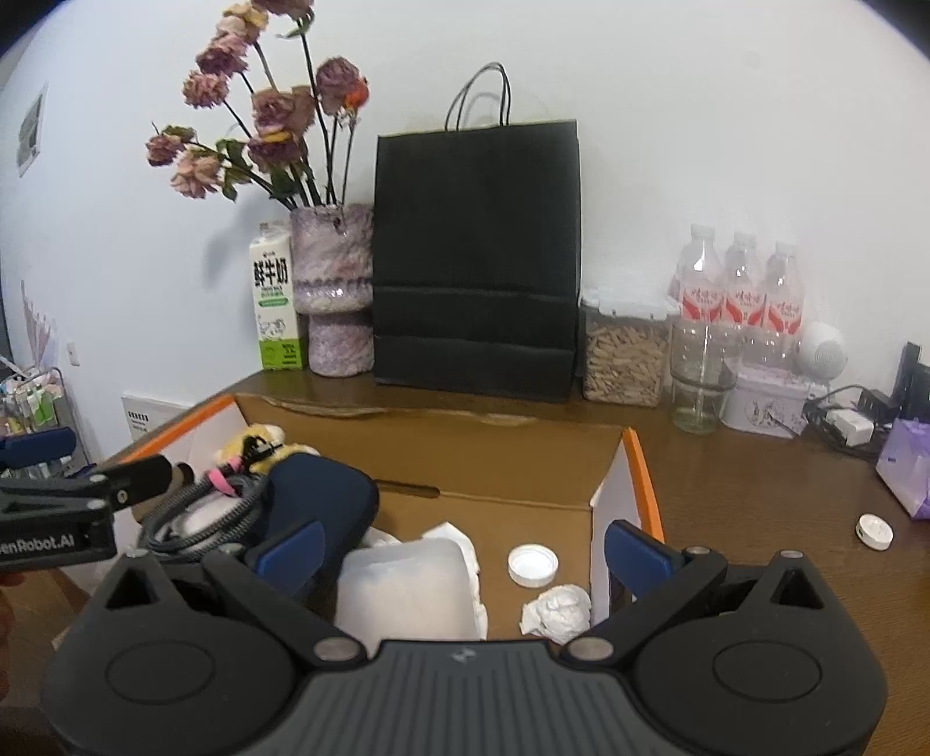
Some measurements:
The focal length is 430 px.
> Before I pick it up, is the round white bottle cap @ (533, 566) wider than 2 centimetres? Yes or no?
yes
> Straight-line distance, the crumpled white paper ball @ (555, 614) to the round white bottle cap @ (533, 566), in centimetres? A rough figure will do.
roughly 4 centimetres
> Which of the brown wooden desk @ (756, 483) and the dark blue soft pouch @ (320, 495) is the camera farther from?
the brown wooden desk
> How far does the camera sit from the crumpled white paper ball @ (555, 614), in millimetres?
roughly 208 millimetres
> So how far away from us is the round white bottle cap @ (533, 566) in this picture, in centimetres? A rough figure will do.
roughly 25 centimetres
